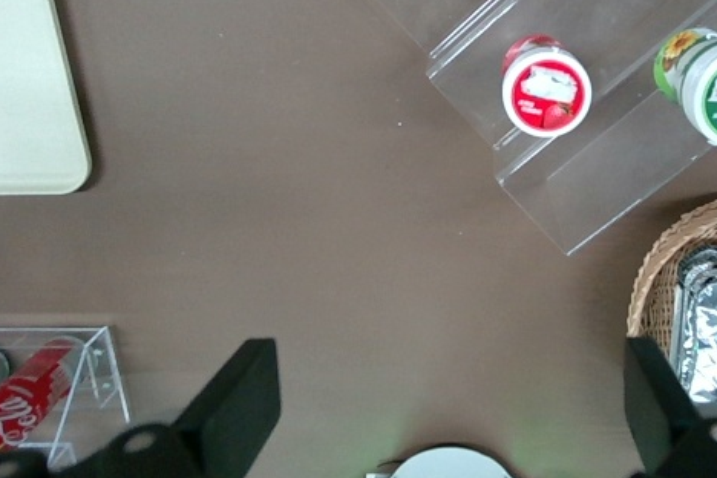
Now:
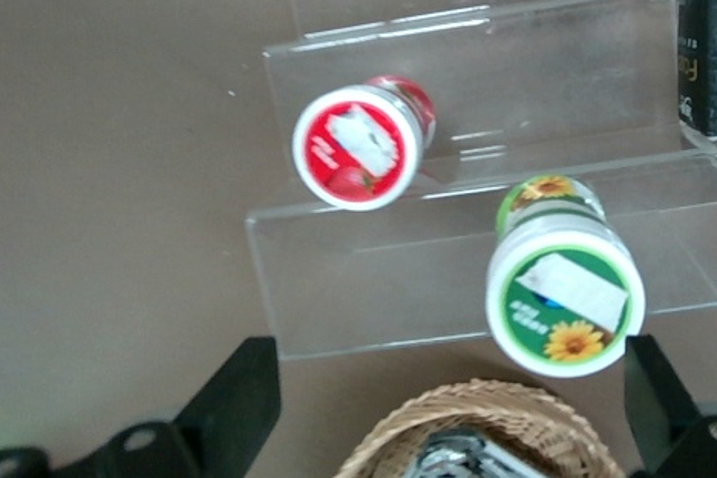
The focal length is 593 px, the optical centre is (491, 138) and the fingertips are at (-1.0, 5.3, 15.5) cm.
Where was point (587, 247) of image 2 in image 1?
out of view
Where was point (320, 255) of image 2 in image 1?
[549, 179]
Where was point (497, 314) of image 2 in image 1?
[707, 128]
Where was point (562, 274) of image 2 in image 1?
out of view
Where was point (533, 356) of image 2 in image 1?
out of view
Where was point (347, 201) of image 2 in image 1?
[559, 129]
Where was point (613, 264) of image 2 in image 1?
out of view
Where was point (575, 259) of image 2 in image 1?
out of view
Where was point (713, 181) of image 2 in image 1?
out of view
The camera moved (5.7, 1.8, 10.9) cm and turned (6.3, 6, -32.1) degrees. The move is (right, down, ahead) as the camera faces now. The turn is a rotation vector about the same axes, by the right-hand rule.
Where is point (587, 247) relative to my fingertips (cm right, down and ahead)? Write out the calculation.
In image 1: out of view, so can't triangulate
Depth ~ 20.2 cm
Right of the camera = (x - centre x) * depth / focal length = (587 - 491) * 20.2 / 593 = 3.3 cm
Down from the camera = (y - centre y) * depth / focal length = (247 - 138) * 20.2 / 593 = 3.7 cm
Offset = (right, down, depth) - fingertips = (3.3, 3.7, 20.2) - (-1.0, 5.3, 15.5) = (4.3, -1.6, 4.7) cm
Would closing now pinch that exact spot? no
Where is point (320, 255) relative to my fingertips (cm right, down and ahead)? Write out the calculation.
In image 1: (549, 179)
Lens distortion: small
With the camera's turn undone = (549, 179) rotated by (-6.3, -6, 32.1) degrees = (441, 250)
Disparity in x = 441 - 320 = 121 px
Pixels from centre = 441 - 491 = -50 px
Depth = (focal length * move right - pixels from centre * move ahead) / disparity = (593 * 5.7 - (-50) * 10.9) / 121 = (3380.1 - (-545)) / 121 = 3925.1 / 121 = 32.4 cm
Right of the camera = (x - centre x) * depth / focal length = (320 - 491) * 32.4 / 593 = -9.3 cm
Down from the camera = (y - centre y) * depth / focal length = (255 - 138) * 32.4 / 593 = 6.4 cm
Offset = (right, down, depth) - fingertips = (-9.3, 6.4, 32.4) - (-1.0, 5.3, 15.5) = (-8.3, 1.1, 16.9) cm
Would closing now pinch that exact spot? no
